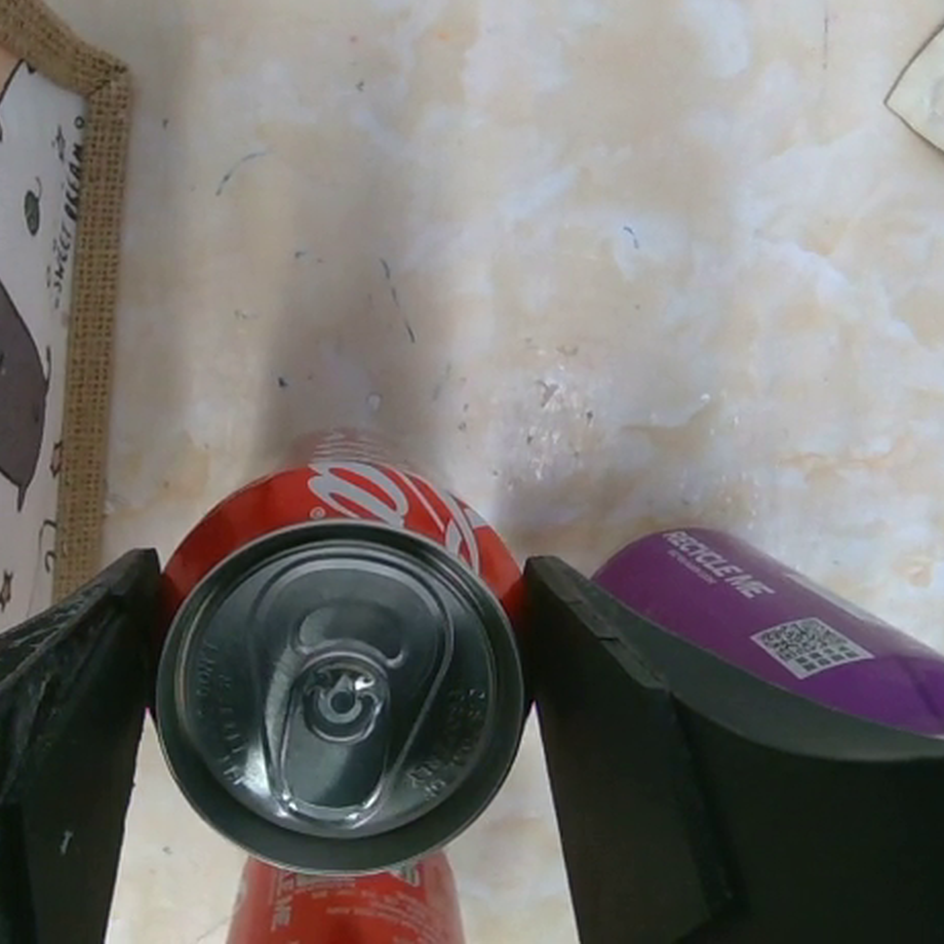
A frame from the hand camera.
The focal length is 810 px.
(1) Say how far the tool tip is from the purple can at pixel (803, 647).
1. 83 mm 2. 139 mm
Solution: 1
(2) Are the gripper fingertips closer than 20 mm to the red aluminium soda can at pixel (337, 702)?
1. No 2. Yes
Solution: 1
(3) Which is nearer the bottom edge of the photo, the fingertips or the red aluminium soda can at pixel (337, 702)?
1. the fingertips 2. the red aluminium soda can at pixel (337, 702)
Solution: 2
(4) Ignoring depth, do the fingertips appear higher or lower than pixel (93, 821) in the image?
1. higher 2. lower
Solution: 1
